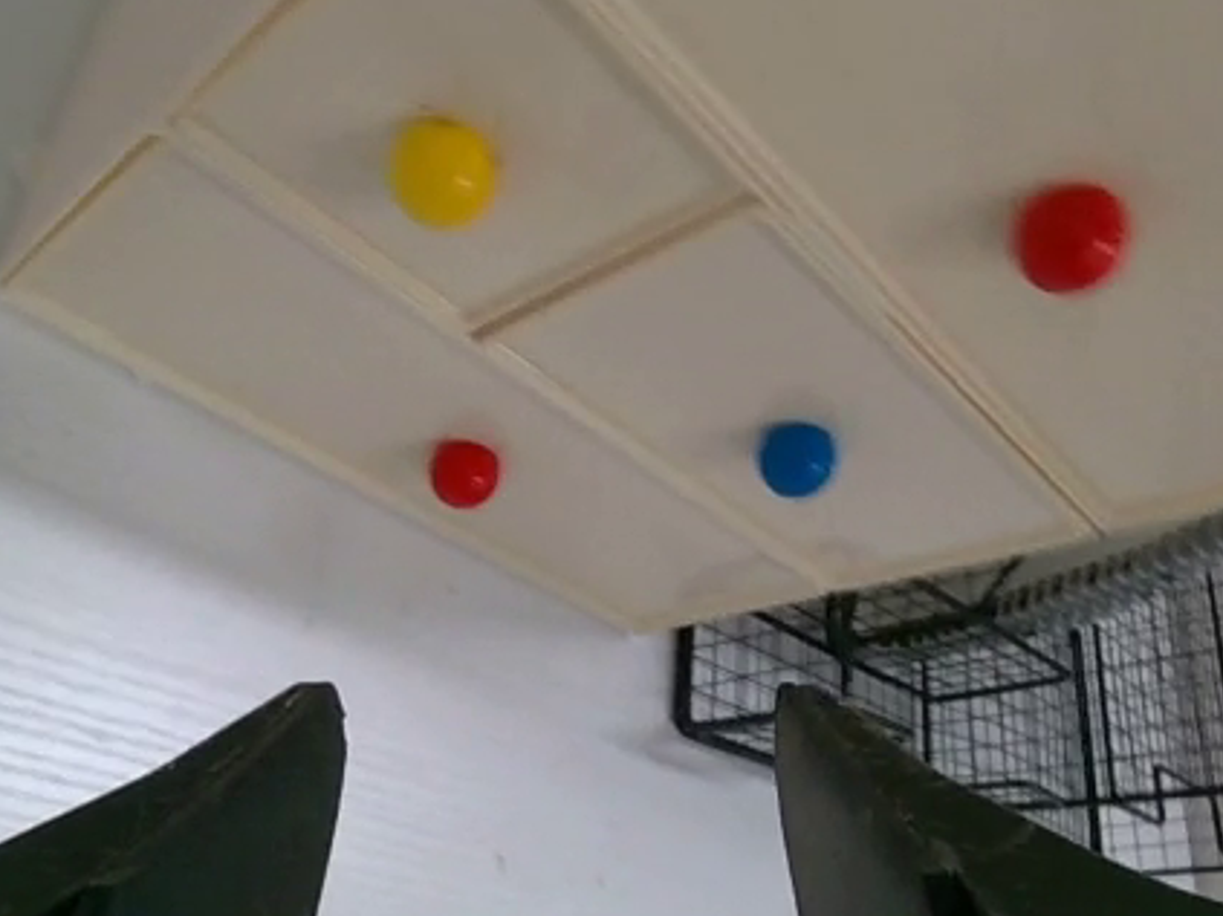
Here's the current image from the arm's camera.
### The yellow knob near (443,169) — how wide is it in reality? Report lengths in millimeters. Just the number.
18

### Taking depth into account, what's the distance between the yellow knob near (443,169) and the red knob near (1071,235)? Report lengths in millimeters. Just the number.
108

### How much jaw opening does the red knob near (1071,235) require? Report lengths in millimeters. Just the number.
18

